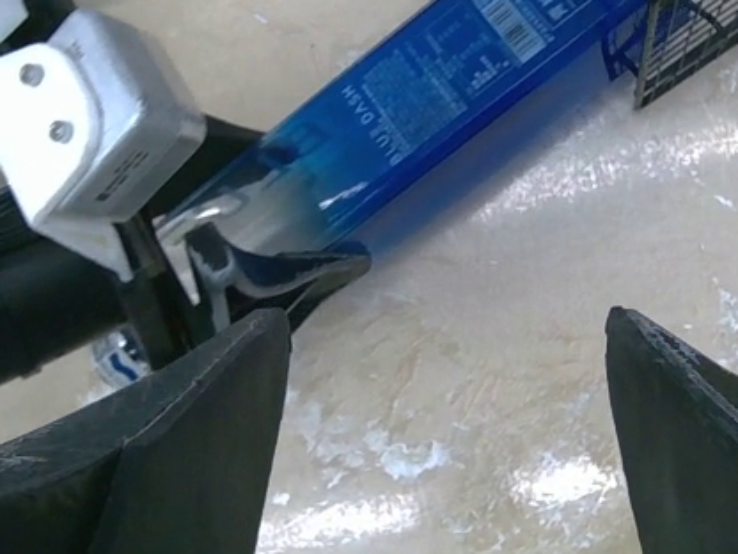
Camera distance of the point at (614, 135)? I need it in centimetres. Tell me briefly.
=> The point at (614, 135) has a depth from the camera of 36.4 cm.
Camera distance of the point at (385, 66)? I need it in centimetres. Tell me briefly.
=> The point at (385, 66) has a depth from the camera of 31.5 cm.
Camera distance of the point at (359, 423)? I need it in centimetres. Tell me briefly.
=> The point at (359, 423) has a depth from the camera of 40.4 cm.
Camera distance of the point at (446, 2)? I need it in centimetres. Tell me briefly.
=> The point at (446, 2) has a depth from the camera of 30.9 cm.
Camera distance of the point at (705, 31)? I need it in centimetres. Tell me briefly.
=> The point at (705, 31) has a depth from the camera of 30.7 cm.
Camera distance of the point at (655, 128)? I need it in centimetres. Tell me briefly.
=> The point at (655, 128) has a depth from the camera of 35.9 cm.
